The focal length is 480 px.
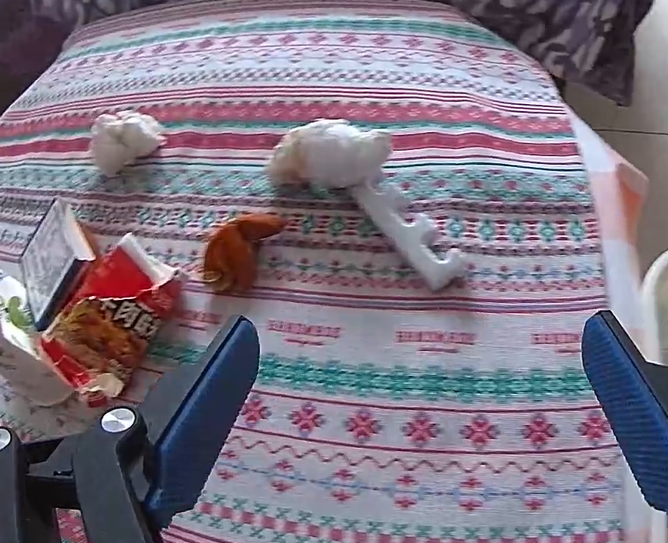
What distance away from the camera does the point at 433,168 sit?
11.49 inches

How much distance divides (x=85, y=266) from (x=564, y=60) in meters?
0.470

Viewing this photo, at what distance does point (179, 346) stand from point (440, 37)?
1.059ft

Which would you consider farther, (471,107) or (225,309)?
(471,107)

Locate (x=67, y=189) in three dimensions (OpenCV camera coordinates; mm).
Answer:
(-224, -58, 351)

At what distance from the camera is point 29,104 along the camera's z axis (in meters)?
0.434

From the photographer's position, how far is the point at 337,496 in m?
0.213

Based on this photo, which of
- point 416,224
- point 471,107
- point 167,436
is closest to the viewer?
point 167,436

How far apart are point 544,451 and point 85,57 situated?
1.858ft

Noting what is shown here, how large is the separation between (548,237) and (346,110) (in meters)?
0.169

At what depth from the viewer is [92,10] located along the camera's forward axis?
21.38 inches

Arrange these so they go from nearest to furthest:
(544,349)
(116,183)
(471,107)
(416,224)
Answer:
1. (544,349)
2. (416,224)
3. (471,107)
4. (116,183)

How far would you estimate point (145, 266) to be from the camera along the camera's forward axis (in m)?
0.260

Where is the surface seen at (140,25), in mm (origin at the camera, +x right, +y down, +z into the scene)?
(-239, -272, 475)

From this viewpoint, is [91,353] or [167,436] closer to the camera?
[167,436]

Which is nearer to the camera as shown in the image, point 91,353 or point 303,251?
point 91,353

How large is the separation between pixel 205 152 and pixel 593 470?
0.320 meters

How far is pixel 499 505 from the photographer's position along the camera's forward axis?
19.5 centimetres

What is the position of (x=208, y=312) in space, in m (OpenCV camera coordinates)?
(-0.074, 0.025, 0.276)

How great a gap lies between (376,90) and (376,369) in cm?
20.7

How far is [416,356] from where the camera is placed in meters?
0.239

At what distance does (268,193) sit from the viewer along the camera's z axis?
1.017 feet

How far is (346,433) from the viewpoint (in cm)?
22.8
